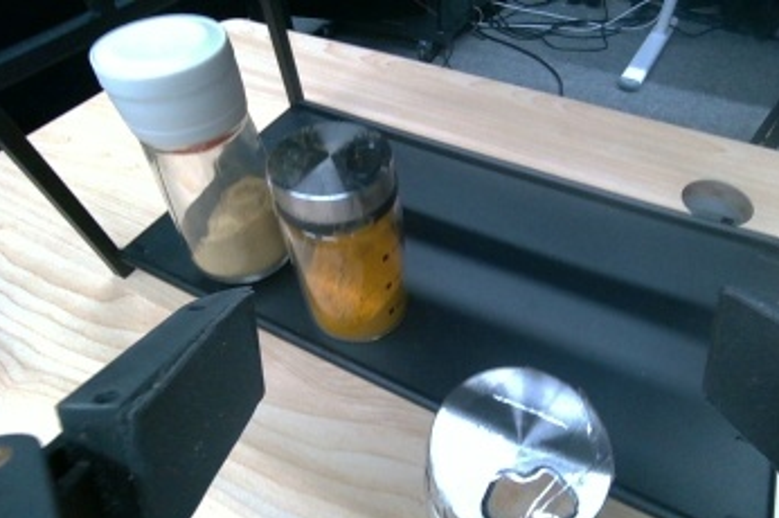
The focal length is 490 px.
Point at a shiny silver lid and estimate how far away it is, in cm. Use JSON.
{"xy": [518, 462], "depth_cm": 13.0}
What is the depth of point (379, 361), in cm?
25.9
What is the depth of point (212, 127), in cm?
21.2
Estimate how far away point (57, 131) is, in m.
0.409
